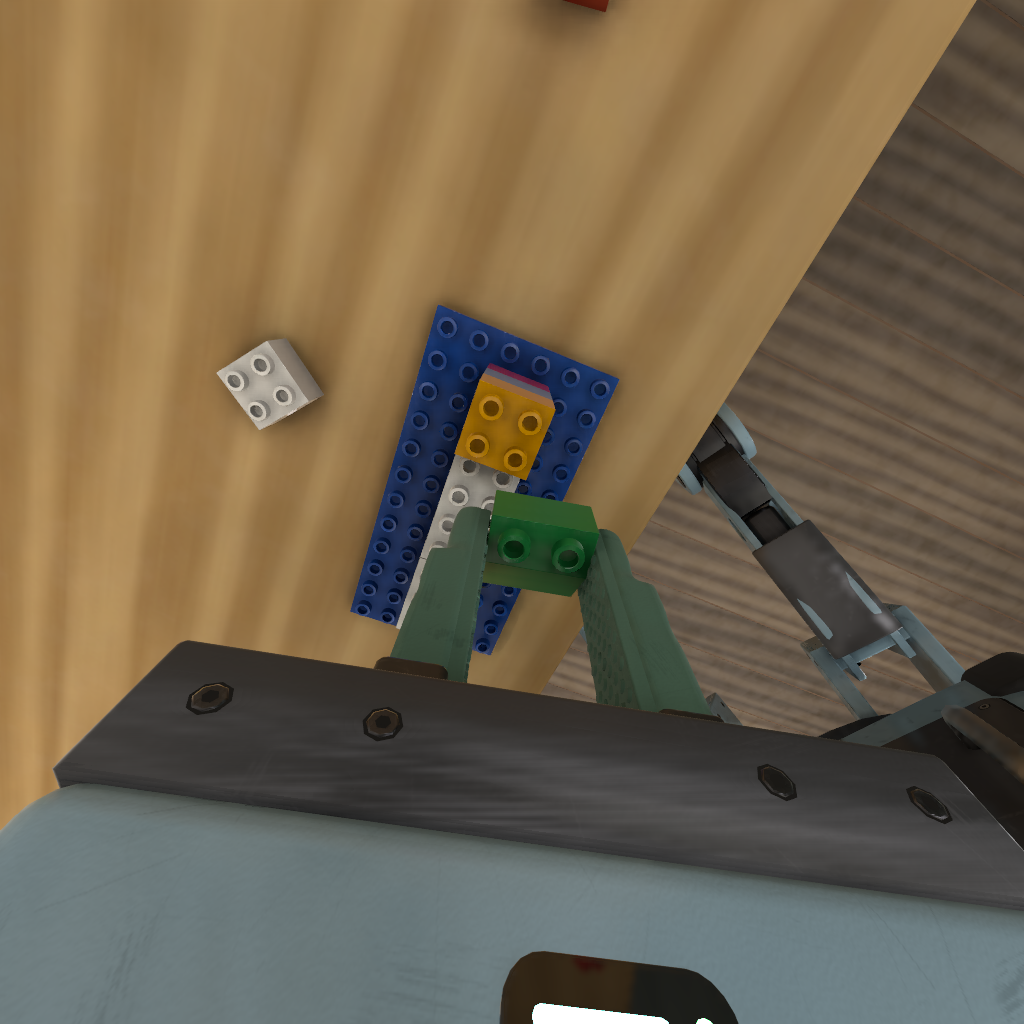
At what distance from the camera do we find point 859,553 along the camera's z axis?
43.36 inches

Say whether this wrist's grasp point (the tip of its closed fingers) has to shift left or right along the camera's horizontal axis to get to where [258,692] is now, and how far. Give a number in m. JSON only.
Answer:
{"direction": "left", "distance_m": 0.039}

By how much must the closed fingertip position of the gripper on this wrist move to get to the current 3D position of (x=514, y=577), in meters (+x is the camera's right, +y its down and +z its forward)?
(-0.007, 0.010, -0.006)

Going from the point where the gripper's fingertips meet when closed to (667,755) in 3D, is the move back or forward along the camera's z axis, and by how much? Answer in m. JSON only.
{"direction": "back", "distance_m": 0.093}

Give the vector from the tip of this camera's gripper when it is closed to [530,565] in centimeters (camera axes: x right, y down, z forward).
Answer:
(-0.2, 0.5, -1.5)

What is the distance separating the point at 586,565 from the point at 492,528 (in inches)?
1.20

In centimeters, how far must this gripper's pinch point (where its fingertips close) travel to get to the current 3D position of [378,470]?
13.9

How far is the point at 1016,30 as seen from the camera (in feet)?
2.345

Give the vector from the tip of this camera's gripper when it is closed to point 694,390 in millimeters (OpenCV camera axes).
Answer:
(87, -74, 83)

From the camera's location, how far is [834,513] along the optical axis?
106.0 cm

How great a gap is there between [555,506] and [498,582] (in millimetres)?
32

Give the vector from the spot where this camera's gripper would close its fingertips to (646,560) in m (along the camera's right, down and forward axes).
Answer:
(0.325, 0.109, 0.971)

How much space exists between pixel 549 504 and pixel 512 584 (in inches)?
1.19

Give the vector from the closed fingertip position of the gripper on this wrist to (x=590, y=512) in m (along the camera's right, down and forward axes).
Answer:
(0.017, -0.011, -0.008)

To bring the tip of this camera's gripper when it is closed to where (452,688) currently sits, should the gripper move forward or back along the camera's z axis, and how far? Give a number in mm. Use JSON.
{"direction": "back", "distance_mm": 90}

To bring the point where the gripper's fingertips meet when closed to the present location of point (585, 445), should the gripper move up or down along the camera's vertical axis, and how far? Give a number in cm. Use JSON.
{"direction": "up", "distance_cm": 4.6}

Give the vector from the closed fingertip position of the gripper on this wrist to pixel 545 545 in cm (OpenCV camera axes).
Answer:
(0.2, -0.1, -1.8)

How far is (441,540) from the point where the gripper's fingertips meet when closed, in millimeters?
84

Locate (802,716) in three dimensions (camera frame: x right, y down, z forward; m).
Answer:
(0.847, 0.597, 1.325)

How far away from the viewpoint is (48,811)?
0.041 metres
